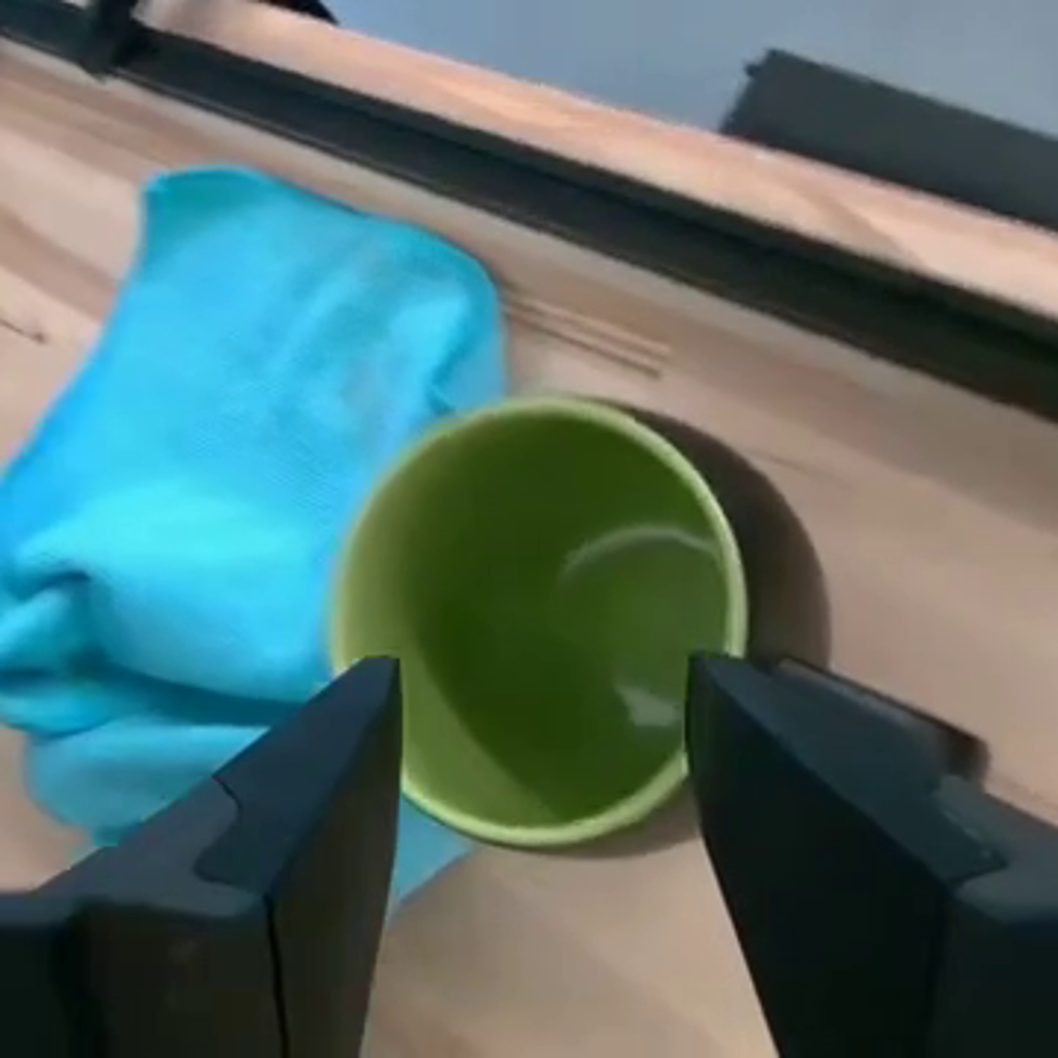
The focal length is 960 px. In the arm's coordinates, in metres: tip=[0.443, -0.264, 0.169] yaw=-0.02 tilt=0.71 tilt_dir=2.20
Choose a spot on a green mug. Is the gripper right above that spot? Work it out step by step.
Green mug: at (542, 615)
Where the gripper would land: (798, 702)
Gap right in the image: about -0.059 m
Gap up in the image: about 0.024 m
Image right, in the arm's axes = (cos(yaw), sin(yaw)) = (cos(-0.02), sin(-0.02)) = (1.000, -0.020)
Image up, in the arm's axes = (-sin(yaw), cos(yaw)) = (0.020, 1.000)
Move = gap right * image right + gap up * image up = -0.059 * (1.000, -0.020) + 0.024 * (0.020, 1.000) = (-0.059, 0.025) m
Goal = tip + move = (0.443, -0.264) + (-0.059, 0.025) = (0.384, -0.239) m
Length of the move = sqrt((-0.059)^2 + 0.025^2) = 0.064 m
Lined up (within 0.02 m)? 0.064 >= 0.02, so no
